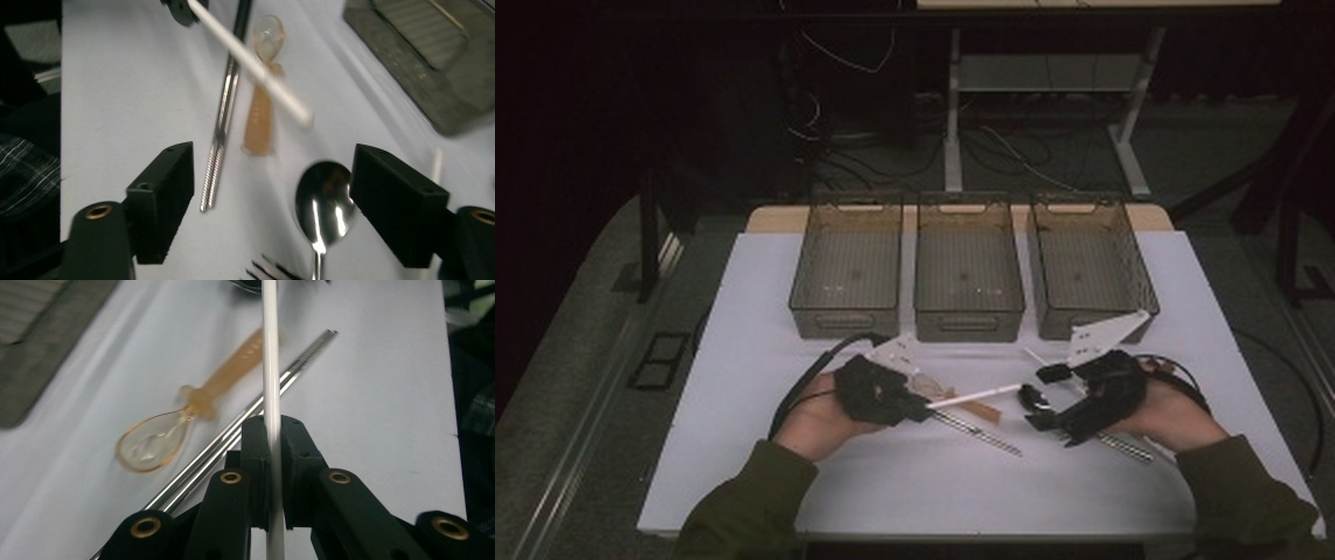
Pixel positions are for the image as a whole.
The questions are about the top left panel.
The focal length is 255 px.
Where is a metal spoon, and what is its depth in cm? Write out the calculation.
Location: (323, 204)
Endpoints: (298, 223), (353, 215)
Apparent span = sqrt((353 - 298)^2 + (223 - 215)^2) = 56 px
Physical span ≈ 3.2 cm
Distance = focal length * physical span / apparent span = 255 * 3.2 / 56 = 14.6 cm
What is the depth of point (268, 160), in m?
0.176
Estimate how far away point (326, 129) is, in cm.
18.4
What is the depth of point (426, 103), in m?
0.176
